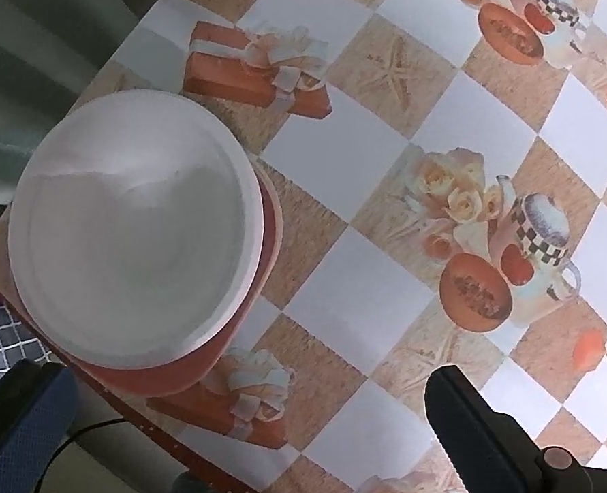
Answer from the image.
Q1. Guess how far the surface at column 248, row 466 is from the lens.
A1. Maybe 0.234 meters.

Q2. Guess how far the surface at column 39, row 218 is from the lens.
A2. Maybe 0.194 meters.

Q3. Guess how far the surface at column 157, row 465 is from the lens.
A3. Maybe 0.694 meters.

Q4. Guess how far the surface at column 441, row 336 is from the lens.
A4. Maybe 0.229 meters.

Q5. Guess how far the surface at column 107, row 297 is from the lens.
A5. Maybe 0.208 meters.

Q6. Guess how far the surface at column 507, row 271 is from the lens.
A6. Maybe 0.229 meters.

